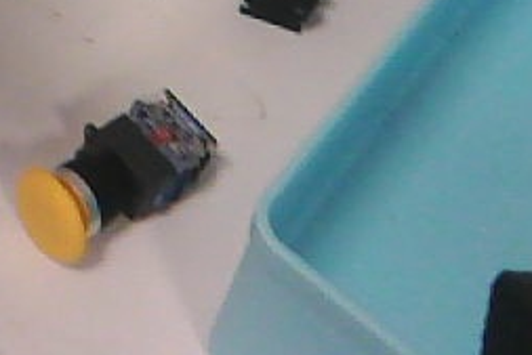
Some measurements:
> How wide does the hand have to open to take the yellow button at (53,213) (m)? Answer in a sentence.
To fit around the yellow button at (53,213), the fingers should spread 0.036 meters.
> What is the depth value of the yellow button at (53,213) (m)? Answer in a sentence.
The camera is separated from the yellow button at (53,213) by 0.393 meters.
